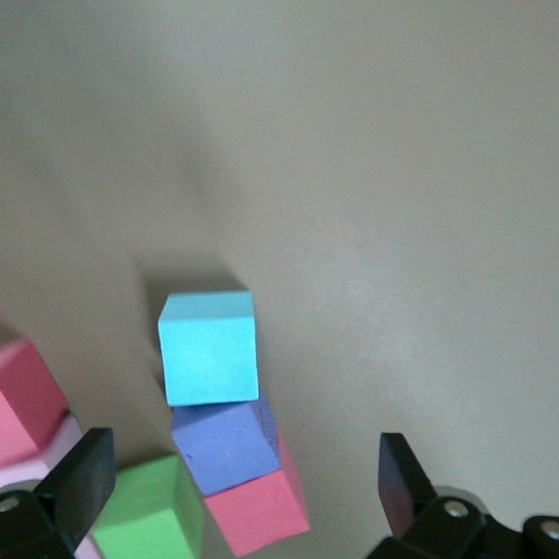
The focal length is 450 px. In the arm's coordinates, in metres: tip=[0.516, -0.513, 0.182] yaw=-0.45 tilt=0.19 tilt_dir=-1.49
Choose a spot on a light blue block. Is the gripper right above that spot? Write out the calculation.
Light blue block: pixel (206, 328)
Going straight down, the gripper lands at: (239, 335)
Gap right in the picture ≈ -0.021 m
Gap up in the picture ≈ 0.004 m
Picture right, in the arm's axes = (cos(yaw), sin(yaw)) = (cos(-0.45), sin(-0.45)) = (0.900, -0.435)
Picture up, in the arm's axes = (-sin(yaw), cos(yaw)) = (0.435, 0.900)
Move = gap right × picture right + gap up × picture up = -0.021 × (0.900, -0.435) + 0.004 × (0.435, 0.900) = (-0.017, 0.013) m
Goal = tip + move = (0.516, -0.513) + (-0.017, 0.013) = (0.499, -0.500) m
Length of the move = √((-0.017)² + 0.013²) = 0.021 m
Lined up (within 0.02 m)? 0.021 ≥ 0.02, so no
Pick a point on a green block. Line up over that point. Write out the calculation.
Green block: pixel (151, 517)
Going straight down, the gripper lands at: (239, 335)
Gap right in the picture ≈ -0.069 m
Gap up in the picture ≈ -0.140 m
Picture right, in the arm's axes = (cos(yaw), sin(yaw)) = (cos(-0.45), sin(-0.45)) = (0.900, -0.435)
Picture up, in the arm's axes = (-sin(yaw), cos(yaw)) = (0.435, 0.900)
Move = gap right × picture right + gap up × picture up = -0.069 × (0.900, -0.435) + (-0.140) × (0.435, 0.900) = (-0.123, -0.096) m
Goal = tip + move = (0.516, -0.513) + (-0.123, -0.096) = (0.393, -0.609) m
Length of the move = √((-0.123)² + (-0.096)²) = 0.156 m
Lined up to begin with (within 0.02 m)? 0.156 ≥ 0.02, so no
